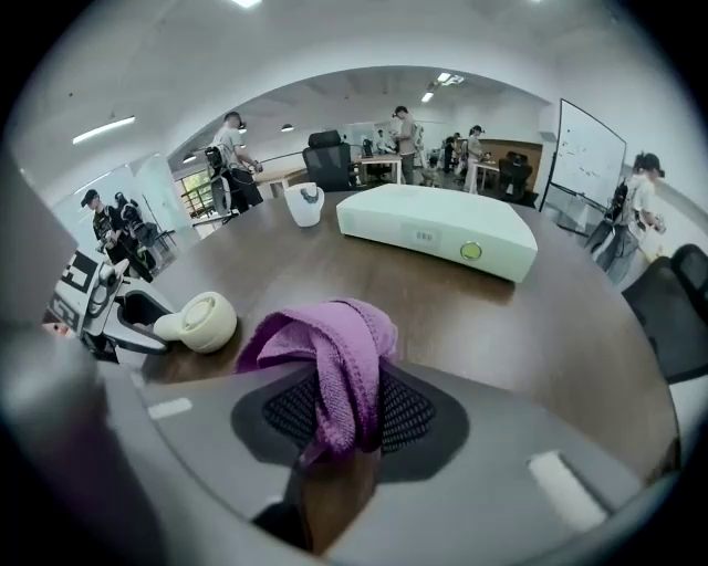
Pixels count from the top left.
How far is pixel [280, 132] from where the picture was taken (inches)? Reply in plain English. Pixel [280, 132] lies at roughly 136.1 in from the camera.
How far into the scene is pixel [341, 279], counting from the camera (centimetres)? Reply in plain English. Pixel [341, 279] is at a depth of 23.2 cm.
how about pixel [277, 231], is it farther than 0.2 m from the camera Yes
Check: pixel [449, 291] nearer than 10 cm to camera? No
